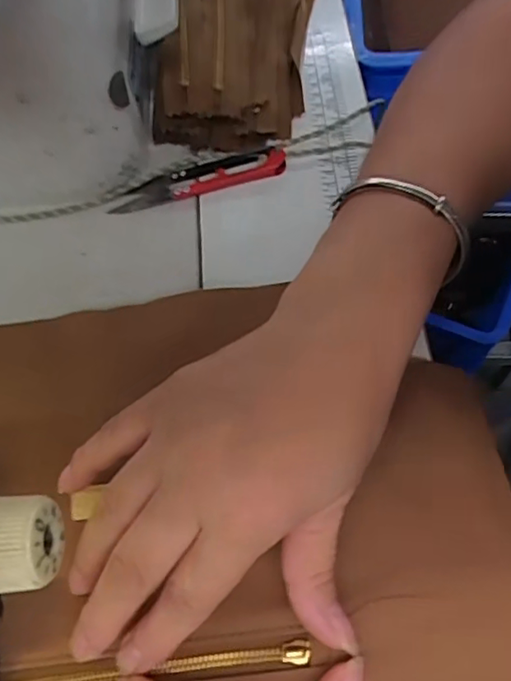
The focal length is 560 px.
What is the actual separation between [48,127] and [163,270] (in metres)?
0.09

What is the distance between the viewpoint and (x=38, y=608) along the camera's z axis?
22.9cm

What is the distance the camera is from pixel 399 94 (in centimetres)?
28.3

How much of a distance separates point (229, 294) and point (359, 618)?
0.17 metres

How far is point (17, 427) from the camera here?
27.0cm

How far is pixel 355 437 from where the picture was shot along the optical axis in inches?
7.76

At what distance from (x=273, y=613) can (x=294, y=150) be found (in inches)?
10.19

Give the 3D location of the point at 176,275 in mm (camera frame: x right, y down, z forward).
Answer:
(-43, -35, 312)

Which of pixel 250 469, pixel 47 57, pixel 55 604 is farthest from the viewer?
pixel 47 57

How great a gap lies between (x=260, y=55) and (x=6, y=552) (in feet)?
1.18

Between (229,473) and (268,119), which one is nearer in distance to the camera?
(229,473)

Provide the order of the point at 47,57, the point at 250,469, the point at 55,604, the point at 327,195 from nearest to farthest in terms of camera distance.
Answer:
the point at 250,469 → the point at 55,604 → the point at 47,57 → the point at 327,195

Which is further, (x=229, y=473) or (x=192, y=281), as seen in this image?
(x=192, y=281)

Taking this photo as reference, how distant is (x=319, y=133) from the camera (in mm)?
357

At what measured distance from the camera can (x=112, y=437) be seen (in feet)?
0.74

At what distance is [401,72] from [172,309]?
1.122 ft

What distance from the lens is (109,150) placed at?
0.33 metres

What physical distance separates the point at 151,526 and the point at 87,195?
0.711 ft

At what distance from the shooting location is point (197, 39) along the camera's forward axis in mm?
374

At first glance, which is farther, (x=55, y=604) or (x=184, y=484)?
(x=55, y=604)

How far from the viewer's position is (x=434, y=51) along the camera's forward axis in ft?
0.91

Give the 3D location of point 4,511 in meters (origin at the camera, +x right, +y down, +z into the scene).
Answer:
(-0.054, 0.037, 0.122)

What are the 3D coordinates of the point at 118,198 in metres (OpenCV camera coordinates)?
(-0.080, -0.083, 0.344)
